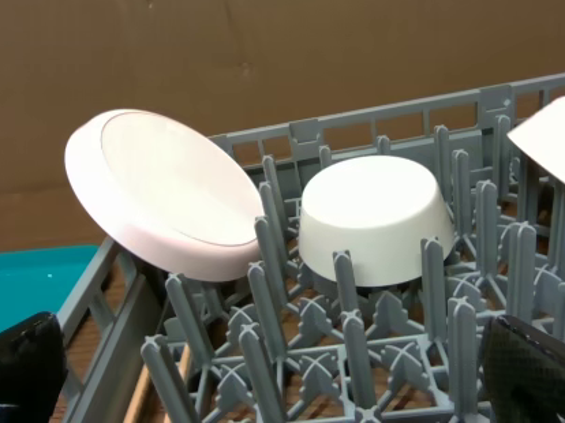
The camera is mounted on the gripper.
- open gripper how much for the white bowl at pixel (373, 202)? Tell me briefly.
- Somewhere near 0.107 metres.
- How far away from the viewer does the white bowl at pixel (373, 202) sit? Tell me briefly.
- Depth: 0.309 metres.
